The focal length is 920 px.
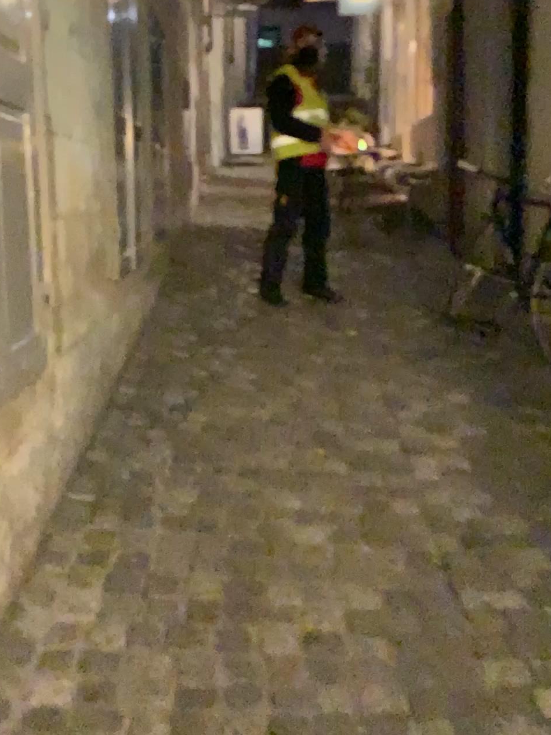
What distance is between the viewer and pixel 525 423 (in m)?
3.67

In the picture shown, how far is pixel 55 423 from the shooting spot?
2.94m

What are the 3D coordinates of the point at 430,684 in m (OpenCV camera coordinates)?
(0.34, 0.70, 2.10)

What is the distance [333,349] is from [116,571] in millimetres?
2439

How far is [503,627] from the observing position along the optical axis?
7.60ft

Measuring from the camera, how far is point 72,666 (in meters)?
2.08

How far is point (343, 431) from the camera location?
3.63m

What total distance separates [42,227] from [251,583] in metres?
1.29

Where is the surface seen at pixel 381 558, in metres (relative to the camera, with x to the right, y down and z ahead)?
(0.30, 0.54, 2.65)

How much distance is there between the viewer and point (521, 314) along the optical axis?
5.03 m

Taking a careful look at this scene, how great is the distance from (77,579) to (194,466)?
0.87 m

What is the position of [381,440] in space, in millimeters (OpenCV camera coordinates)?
(405, 277, 3543)

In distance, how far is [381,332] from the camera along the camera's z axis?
5.02 metres

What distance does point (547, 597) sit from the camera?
244 centimetres

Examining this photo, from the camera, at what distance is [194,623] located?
7.47ft
